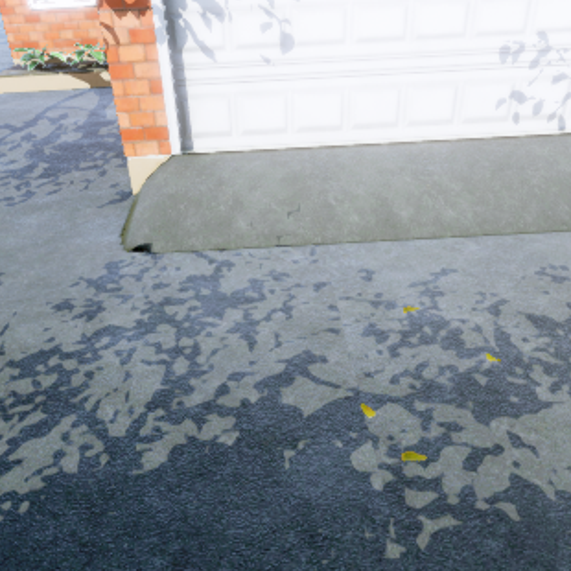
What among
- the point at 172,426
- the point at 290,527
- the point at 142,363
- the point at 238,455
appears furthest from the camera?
the point at 142,363

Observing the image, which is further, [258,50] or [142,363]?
[258,50]

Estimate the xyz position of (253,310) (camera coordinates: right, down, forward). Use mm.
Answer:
(-209, 177, 3763)

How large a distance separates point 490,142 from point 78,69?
7.25m

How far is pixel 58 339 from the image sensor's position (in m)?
3.52

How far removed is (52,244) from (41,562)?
310cm

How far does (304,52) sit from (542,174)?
223 centimetres

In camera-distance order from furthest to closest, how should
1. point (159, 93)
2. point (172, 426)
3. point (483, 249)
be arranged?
1. point (159, 93)
2. point (483, 249)
3. point (172, 426)

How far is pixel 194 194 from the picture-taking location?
5.02 meters

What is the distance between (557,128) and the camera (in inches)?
226

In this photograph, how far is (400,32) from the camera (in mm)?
5293

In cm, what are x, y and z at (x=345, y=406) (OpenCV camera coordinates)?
(30, 62, 292)

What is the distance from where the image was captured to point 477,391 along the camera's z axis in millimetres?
2997

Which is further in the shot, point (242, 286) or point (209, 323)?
point (242, 286)

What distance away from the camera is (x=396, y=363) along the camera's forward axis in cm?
322

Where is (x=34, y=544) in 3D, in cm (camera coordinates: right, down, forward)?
(-101, 104, 220)

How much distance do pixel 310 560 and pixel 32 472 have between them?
1339 mm

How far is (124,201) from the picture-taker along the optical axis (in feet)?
18.1

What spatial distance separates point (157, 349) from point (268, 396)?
80 centimetres

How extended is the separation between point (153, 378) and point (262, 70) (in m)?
3.22

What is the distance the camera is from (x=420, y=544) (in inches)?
85.7

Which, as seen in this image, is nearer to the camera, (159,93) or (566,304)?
(566,304)

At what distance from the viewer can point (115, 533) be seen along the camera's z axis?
2.25 meters
